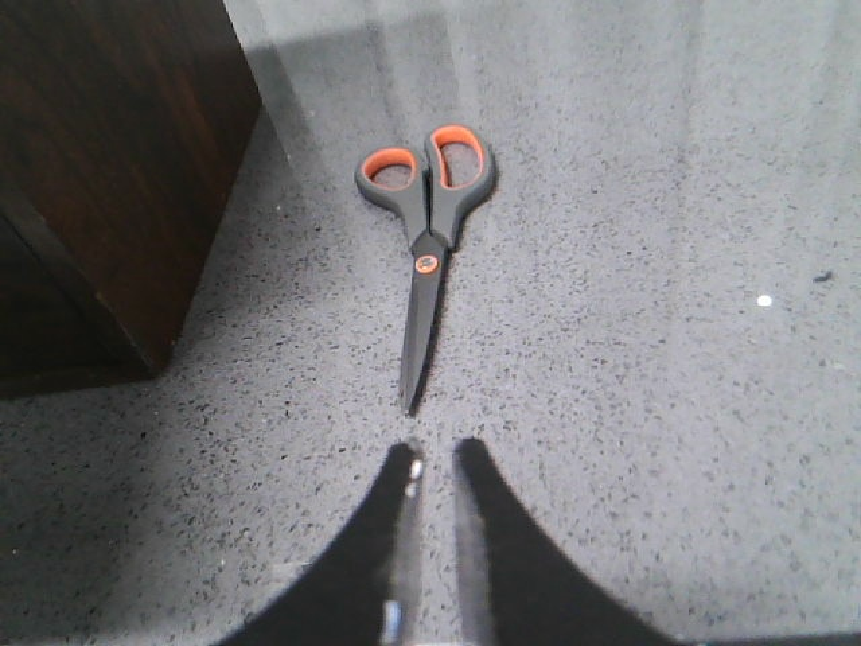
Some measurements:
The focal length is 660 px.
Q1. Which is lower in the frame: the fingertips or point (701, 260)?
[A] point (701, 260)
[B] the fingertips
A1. B

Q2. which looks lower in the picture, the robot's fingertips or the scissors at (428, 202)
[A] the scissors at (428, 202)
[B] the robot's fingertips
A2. B

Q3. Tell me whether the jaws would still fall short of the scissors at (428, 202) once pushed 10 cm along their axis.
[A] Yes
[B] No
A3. A

